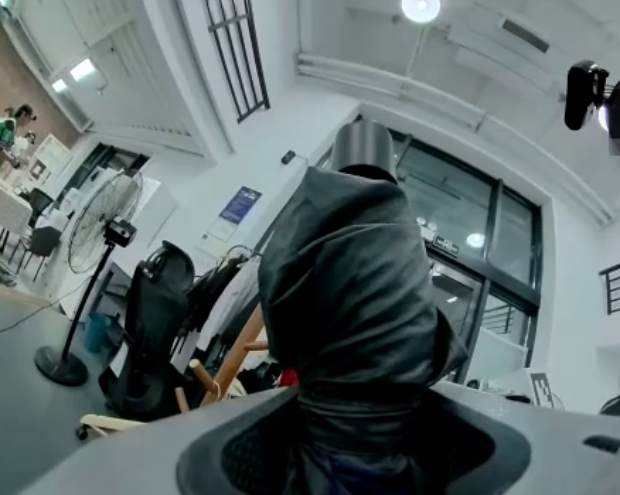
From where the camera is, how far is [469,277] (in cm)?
198.5

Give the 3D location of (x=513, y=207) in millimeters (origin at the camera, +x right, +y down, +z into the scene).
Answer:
(3141, -792, 2496)

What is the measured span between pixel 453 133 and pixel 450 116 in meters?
0.272

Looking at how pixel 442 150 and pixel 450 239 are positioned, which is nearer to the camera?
pixel 450 239

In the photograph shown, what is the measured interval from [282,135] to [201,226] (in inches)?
61.26

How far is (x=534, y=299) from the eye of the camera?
1718 mm

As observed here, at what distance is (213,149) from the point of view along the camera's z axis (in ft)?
8.167

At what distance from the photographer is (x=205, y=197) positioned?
95.16 inches

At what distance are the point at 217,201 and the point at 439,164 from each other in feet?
10.268

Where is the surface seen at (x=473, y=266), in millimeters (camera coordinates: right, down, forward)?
(1833, 161, 1978)

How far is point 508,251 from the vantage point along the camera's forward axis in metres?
2.190

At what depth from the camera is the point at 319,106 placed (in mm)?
3042

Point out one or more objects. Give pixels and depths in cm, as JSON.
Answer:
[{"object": "umbrella", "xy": [356, 294], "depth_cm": 7.9}]

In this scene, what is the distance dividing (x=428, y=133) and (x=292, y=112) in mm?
2046

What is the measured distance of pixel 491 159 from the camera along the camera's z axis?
2.467 metres

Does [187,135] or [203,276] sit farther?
[187,135]

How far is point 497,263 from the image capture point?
211.0cm

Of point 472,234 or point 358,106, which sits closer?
point 472,234
